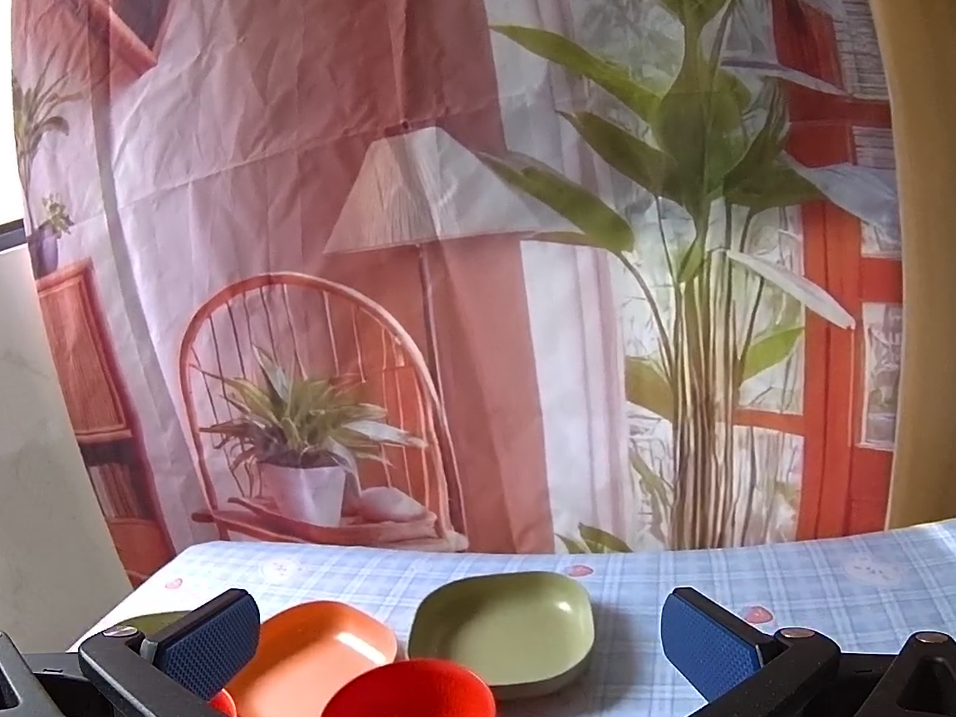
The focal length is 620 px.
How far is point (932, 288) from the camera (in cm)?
46.8
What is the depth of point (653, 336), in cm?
59.9
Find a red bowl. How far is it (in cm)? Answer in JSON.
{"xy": [427, 711], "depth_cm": 41.7}
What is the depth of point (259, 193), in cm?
67.6
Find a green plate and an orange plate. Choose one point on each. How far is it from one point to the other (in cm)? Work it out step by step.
Green plate: pixel (523, 629), depth ≈ 51.3 cm
Orange plate: pixel (316, 648), depth ≈ 52.6 cm
Offset across the image ≈ 18.5 cm
Depth offset = 52.6 − 51.3 = 1.3 cm
Straight-line distance = √(offset across the image² + depth offset²) = √(18.5² + 1.3²) = 18.5 cm
